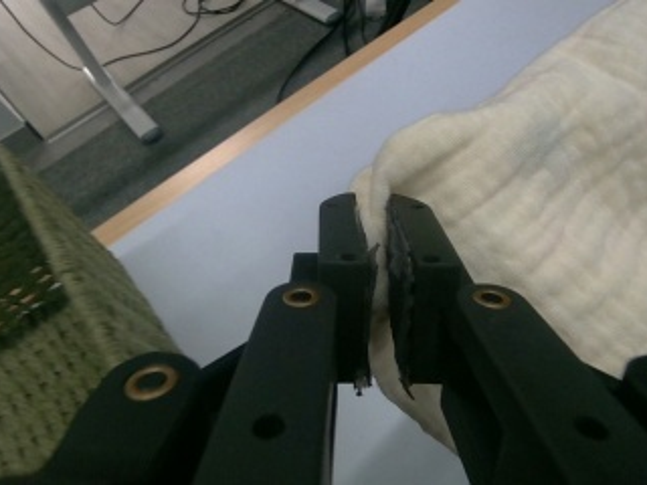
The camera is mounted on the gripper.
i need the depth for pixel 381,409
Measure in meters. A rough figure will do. 0.24 meters
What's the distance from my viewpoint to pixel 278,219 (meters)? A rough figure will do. 0.33 meters
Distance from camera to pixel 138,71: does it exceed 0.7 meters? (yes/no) yes
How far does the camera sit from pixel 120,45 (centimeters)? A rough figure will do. 170 centimeters
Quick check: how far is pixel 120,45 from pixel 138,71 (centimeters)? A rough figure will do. 21 centimeters
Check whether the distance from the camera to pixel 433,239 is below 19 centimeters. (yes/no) yes
